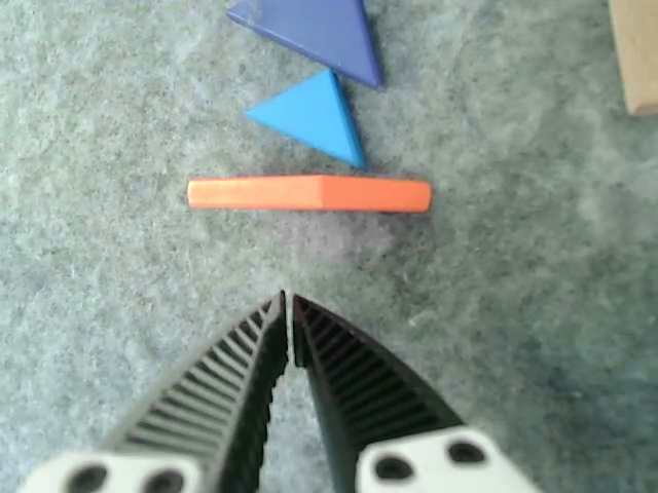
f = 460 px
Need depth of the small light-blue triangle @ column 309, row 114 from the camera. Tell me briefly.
Estimated at 6.5in.

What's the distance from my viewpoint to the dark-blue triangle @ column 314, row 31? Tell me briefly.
Maybe 6.5in.

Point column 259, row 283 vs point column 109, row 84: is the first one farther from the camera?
nope

